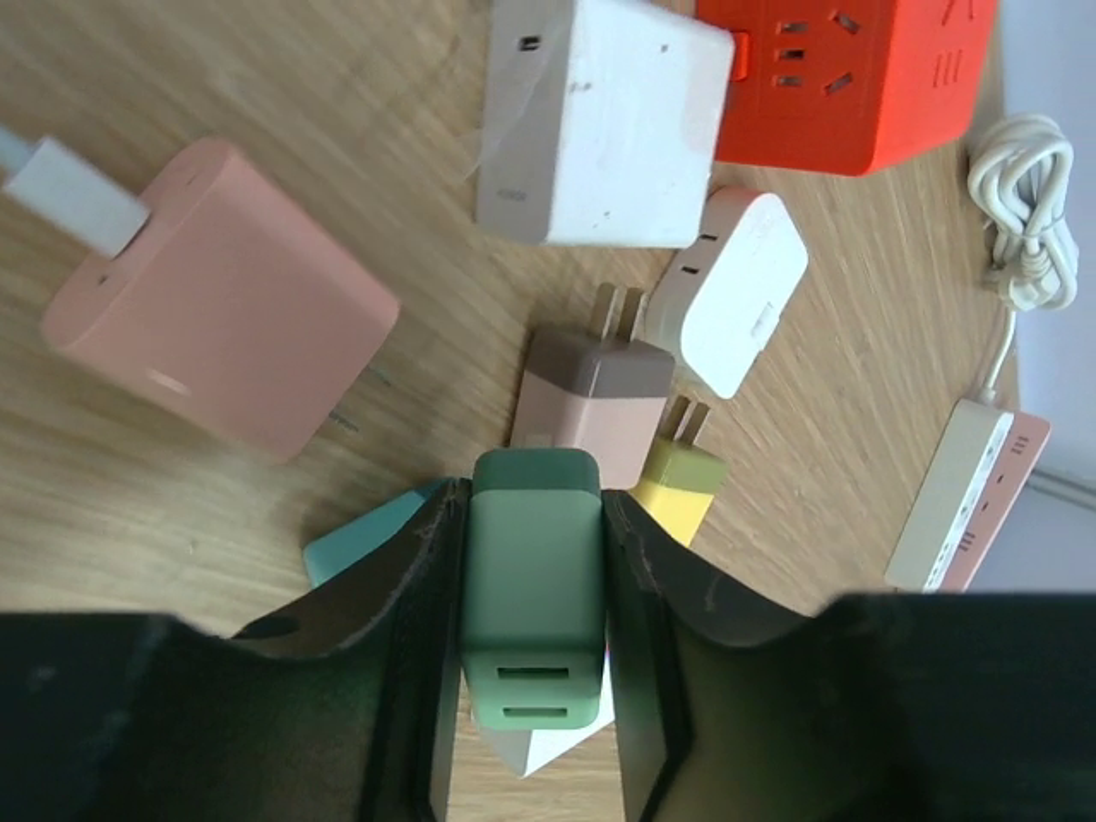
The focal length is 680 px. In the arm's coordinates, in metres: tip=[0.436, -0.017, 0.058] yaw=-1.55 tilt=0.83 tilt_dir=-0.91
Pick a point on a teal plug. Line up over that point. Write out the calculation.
Teal plug: at (535, 572)
Where the gripper would land: (423, 431)
Offset right in the picture: about -0.019 m, after correcting for the viewing angle (in raw pixels, the point is right of the landing spot)
Offset up in the picture: about 0.001 m
Picture right, in the arm's axes = (cos(yaw), sin(yaw)) = (cos(-1.55), sin(-1.55)) = (0.021, -1.000)
Picture up, in the arm's axes = (-sin(yaw), cos(yaw)) = (1.000, 0.021)
Move = offset right * picture right + offset up * picture up = -0.019 * (0.021, -1.000) + 0.001 * (1.000, 0.021) = (0.001, 0.019) m
New position = tip + move = (0.436, -0.017) + (0.001, 0.019) = (0.437, 0.002) m
Length of the move = sqrt(0.001^2 + 0.019^2) = 0.019 m
Already lined up (within 0.02 m)? 0.019 < 0.02, so yes
